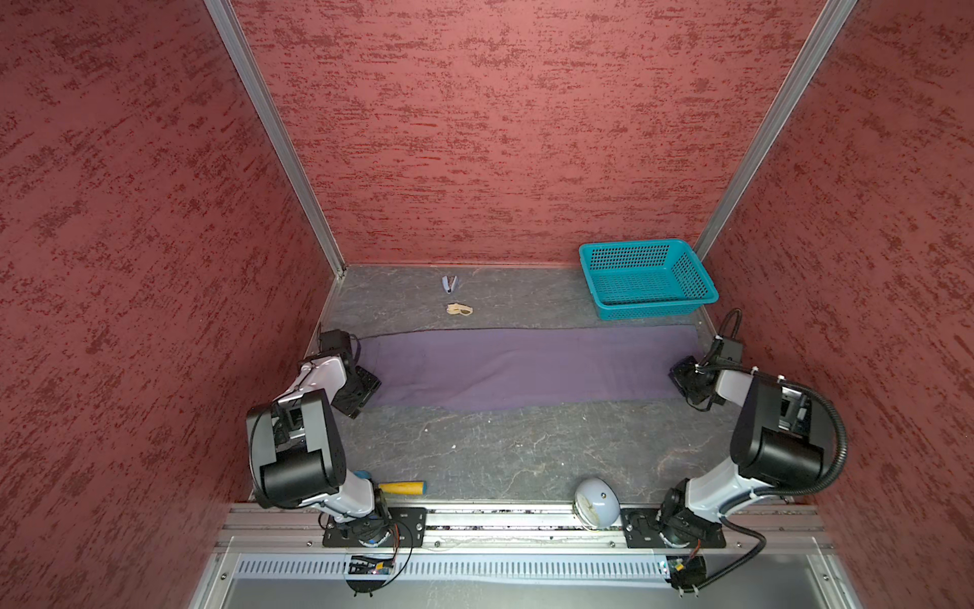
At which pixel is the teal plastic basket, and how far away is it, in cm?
(646, 277), 121.4 cm
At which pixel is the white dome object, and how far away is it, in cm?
(595, 499), 71.6 cm
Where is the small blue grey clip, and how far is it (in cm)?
(448, 282), 117.1 cm
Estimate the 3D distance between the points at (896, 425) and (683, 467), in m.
0.375
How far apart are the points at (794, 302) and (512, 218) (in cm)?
73.8
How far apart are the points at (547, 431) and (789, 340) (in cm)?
60.1
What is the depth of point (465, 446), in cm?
86.6
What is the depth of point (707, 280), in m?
1.073
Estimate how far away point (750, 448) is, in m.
0.477
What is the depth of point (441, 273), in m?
1.219
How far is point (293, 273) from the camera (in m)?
1.009
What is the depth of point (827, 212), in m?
0.758
